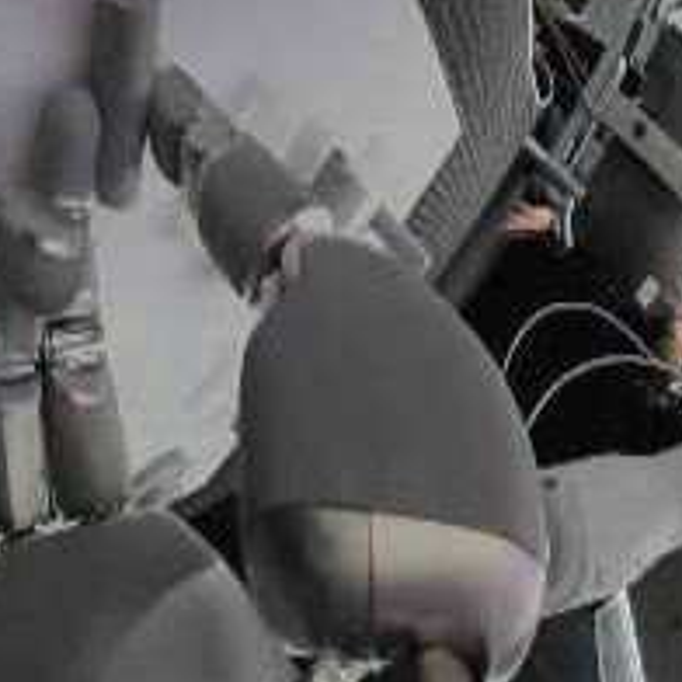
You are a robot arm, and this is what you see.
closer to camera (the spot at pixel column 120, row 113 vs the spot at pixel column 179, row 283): The spot at pixel column 120, row 113.
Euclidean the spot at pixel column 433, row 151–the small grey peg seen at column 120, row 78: 296 millimetres.
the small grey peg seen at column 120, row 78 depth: 92 millimetres.
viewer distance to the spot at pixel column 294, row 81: 163 millimetres.
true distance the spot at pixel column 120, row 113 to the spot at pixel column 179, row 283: 95 millimetres.
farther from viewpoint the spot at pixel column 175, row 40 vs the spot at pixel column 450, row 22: The spot at pixel column 450, row 22.
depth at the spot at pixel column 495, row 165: 635 millimetres.
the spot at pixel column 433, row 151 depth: 354 millimetres.
